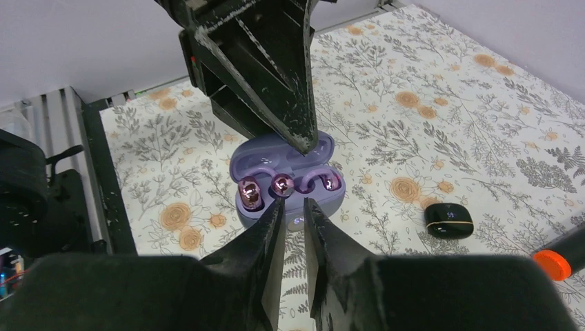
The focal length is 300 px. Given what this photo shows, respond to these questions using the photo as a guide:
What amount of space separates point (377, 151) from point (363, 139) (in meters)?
0.028

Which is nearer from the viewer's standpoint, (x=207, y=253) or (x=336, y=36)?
(x=207, y=253)

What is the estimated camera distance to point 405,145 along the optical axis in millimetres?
445

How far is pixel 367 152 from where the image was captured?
0.438 meters

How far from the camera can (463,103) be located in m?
0.495

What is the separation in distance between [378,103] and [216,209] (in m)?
0.311

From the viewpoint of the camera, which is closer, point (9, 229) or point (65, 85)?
point (9, 229)

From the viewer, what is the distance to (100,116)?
494 millimetres

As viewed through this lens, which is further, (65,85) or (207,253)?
(65,85)

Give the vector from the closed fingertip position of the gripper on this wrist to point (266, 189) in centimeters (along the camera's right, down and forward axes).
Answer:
(-1.5, -0.7, 1.5)

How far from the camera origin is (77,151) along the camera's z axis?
1.318 ft

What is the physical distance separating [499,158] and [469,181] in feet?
0.230

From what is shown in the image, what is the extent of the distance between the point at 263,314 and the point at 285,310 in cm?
27.3

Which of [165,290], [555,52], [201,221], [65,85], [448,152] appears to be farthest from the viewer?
[65,85]

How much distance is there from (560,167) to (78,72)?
79.1 cm

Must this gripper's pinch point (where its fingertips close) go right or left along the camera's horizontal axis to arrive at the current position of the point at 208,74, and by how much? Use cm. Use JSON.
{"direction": "left", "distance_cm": 5.3}

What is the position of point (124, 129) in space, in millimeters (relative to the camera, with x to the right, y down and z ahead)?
(-272, -62, 472)

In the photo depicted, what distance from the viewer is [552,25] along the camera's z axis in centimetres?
48.7

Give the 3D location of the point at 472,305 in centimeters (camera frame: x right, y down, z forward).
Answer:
(1.8, 1.4, 3.0)

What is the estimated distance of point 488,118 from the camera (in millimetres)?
474

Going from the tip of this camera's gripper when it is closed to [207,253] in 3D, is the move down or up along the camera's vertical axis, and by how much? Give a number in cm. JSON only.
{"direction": "down", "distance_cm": 8.2}

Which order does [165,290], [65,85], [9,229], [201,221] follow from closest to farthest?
[165,290]
[9,229]
[201,221]
[65,85]

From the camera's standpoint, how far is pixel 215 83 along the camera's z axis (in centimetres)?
19.4

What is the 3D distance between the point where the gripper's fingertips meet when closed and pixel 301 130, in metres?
0.040

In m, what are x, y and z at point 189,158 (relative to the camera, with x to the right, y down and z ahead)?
(-0.156, -0.016, 0.437)

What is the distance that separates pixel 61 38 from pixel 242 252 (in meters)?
0.595

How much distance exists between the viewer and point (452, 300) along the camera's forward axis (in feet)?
0.101
